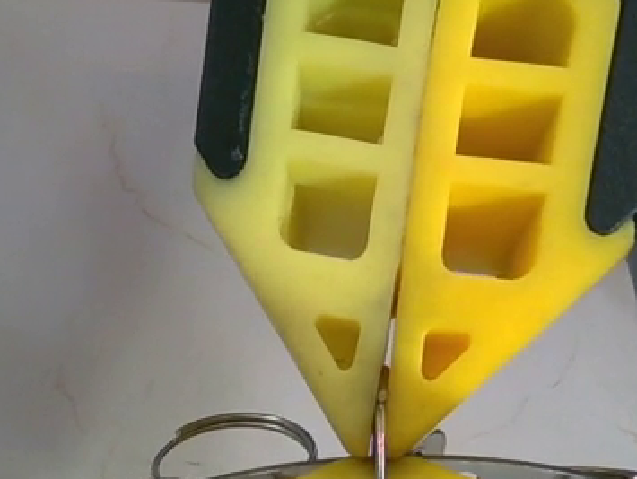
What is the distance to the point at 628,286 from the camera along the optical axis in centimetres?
35.0

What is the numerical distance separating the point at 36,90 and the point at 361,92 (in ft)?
1.596

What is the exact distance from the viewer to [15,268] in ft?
1.224

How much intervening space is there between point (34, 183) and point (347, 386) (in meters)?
0.392

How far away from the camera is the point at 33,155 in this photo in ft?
1.482

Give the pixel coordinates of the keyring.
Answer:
(235, 422)

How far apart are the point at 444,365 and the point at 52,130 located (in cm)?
44.5

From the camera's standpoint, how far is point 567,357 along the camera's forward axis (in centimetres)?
31.8

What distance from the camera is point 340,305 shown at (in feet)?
0.258

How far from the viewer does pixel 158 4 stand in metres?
0.628

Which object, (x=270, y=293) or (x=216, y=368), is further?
(x=216, y=368)

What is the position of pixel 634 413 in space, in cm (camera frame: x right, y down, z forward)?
(13.6, 7.5, 29.4)

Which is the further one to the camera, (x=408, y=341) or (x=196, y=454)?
(x=196, y=454)

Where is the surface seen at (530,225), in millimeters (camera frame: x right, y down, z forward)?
(24, -2, 79)

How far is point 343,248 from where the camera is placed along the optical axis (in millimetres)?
91

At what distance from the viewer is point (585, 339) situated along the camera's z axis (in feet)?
1.066

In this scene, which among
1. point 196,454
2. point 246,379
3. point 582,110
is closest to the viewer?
point 582,110

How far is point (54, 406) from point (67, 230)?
11.8 centimetres
